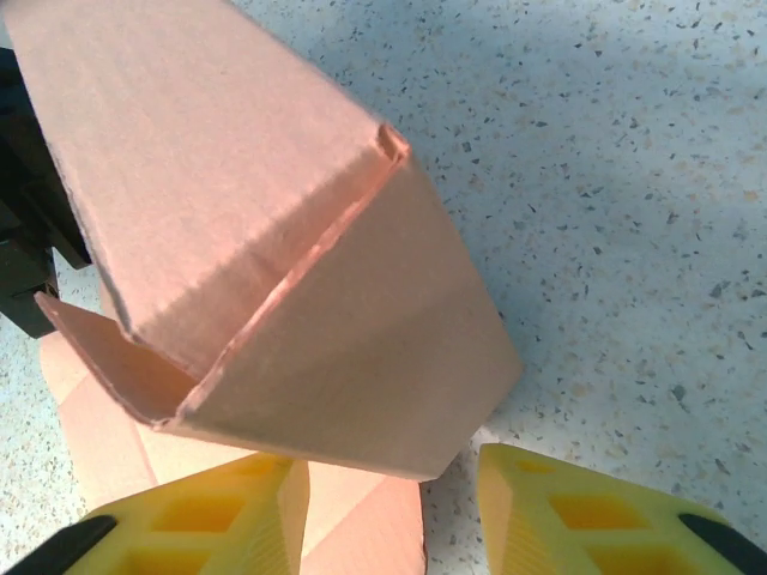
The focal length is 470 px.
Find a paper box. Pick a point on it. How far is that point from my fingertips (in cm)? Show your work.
Where the fingertips would meet: at (392, 466), depth ≈ 9.3 cm
Paper box: at (307, 314), depth ≈ 6.0 cm
Forward = object depth − fingertip depth = 6.0 − 9.3 = -3.3 cm
Right of the fingertips ≈ -1.1 cm
Down from the fingertips ≈ -3.2 cm
Straight-line distance = √(forward² + right² + down²) = √((-3.3)² + (-1.1)² + (-3.2)²) = 4.7 cm
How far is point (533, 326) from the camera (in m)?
0.156
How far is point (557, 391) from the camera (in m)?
0.148
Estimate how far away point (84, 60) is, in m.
0.085
